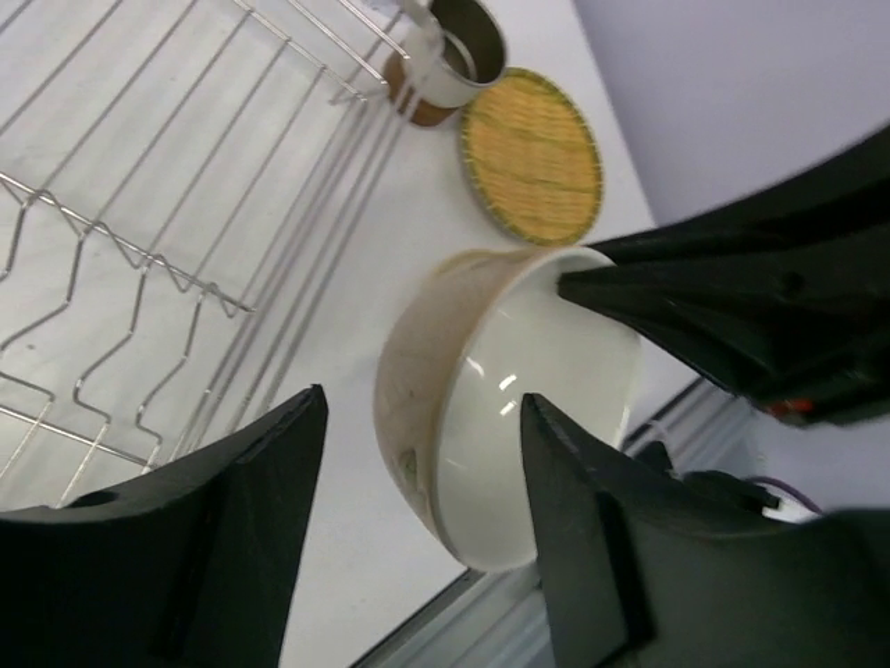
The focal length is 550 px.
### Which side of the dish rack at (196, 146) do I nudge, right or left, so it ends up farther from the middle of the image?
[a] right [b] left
[a] right

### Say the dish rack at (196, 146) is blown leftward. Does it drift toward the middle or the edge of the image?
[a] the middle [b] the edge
[b] the edge

